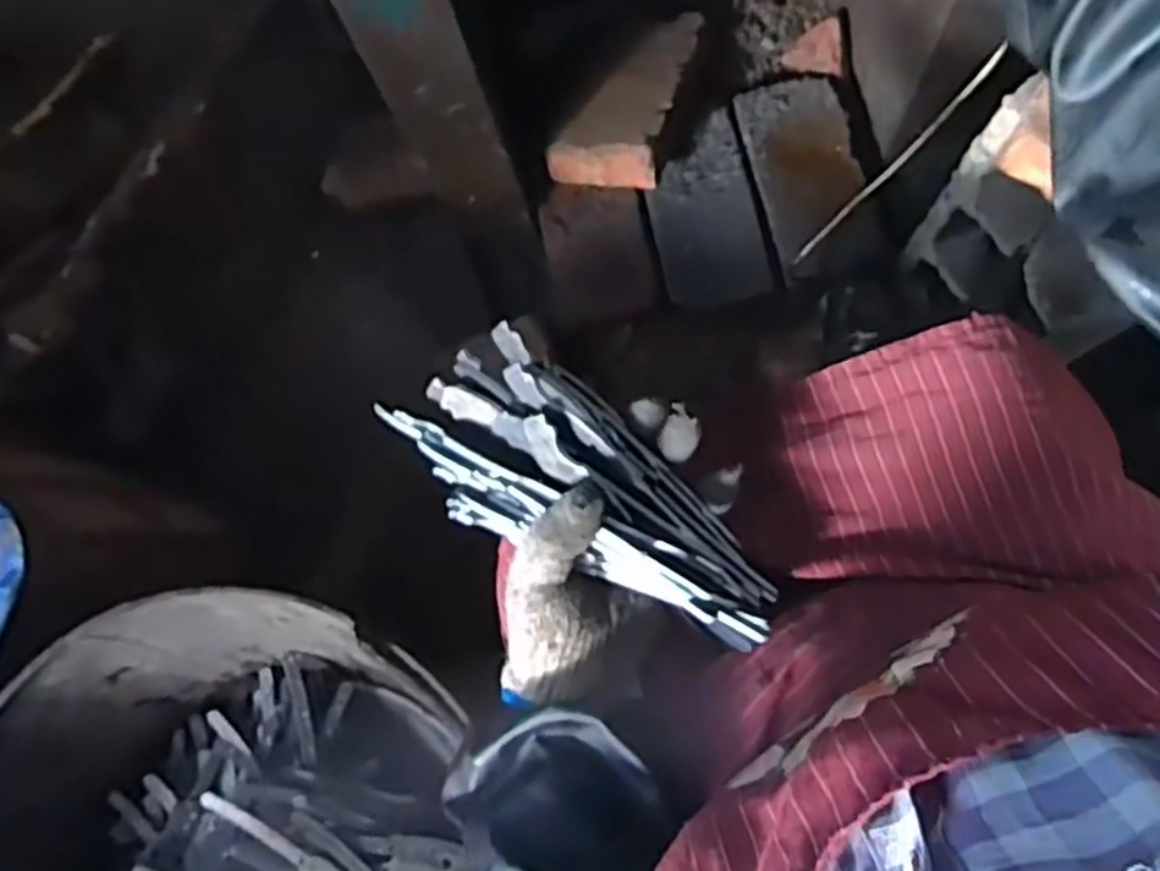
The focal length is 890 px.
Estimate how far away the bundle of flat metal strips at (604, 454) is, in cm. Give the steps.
Edges: (437, 378), (736, 649)
Physical span ≈ 20.6 cm
Apparent span = √((736 − 437)² + (649 − 378)²) = 404 px
Distance from the camera = focal length × physical span ÷ apparent span = 890 × 20.6 ÷ 404 = 45.4 cm
